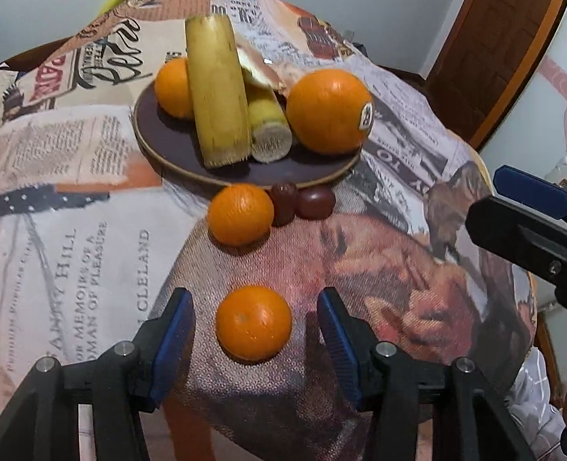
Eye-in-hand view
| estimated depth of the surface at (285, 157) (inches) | 8.4 |
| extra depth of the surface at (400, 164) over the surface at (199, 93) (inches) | 3.3 |
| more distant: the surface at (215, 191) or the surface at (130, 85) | surface at (130, 85) |
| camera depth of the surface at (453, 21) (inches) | 55.4 |
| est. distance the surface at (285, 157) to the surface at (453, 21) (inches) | 91.5 |
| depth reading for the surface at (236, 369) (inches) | 4.6 |
